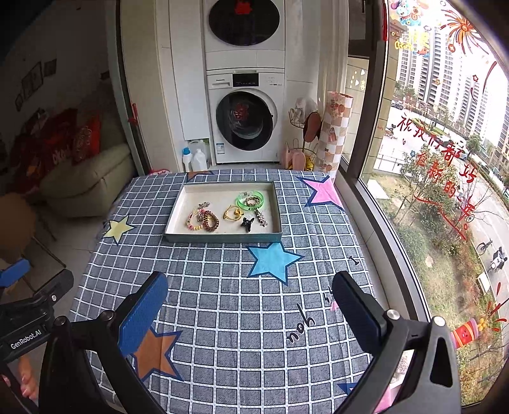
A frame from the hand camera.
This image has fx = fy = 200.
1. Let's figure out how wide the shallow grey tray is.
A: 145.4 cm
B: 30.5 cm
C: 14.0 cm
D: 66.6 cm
B
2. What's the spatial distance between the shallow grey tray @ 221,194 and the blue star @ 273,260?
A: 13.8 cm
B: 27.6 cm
B
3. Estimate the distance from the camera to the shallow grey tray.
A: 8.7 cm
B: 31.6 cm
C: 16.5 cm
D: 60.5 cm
D
